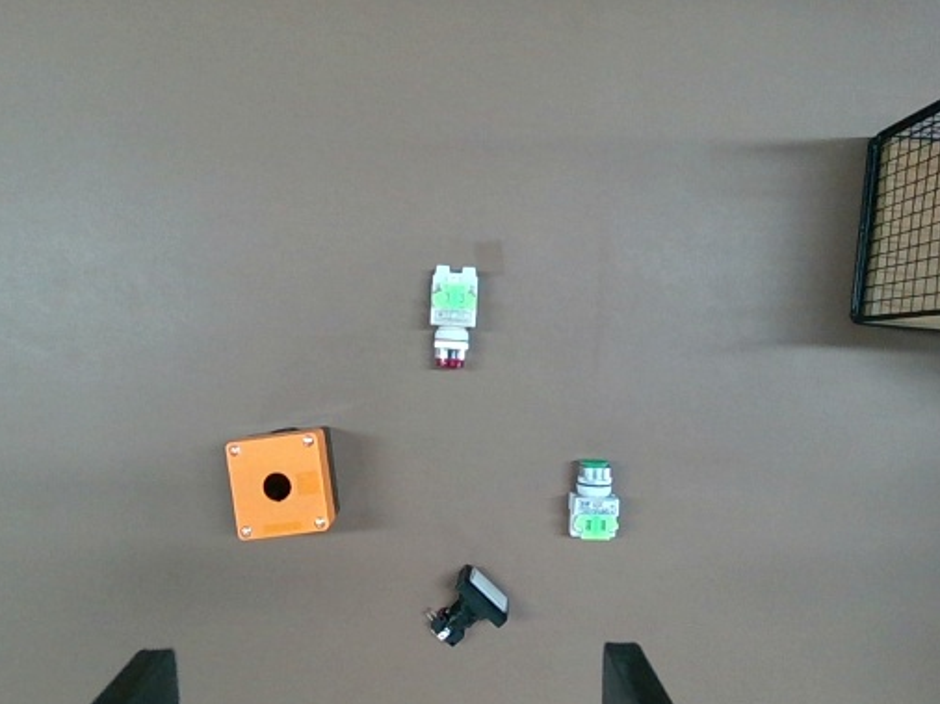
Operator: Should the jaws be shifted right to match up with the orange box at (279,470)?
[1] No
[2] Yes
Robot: [1]
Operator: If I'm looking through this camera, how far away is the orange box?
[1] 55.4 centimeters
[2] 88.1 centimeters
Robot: [1]
